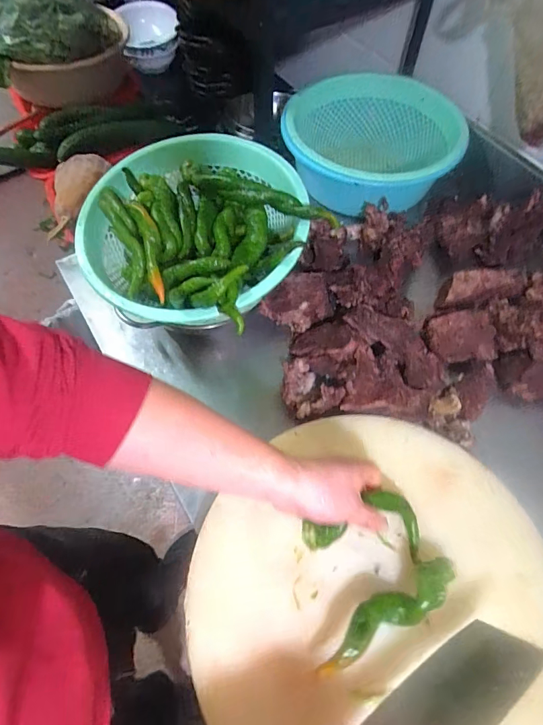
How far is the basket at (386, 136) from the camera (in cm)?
82.2
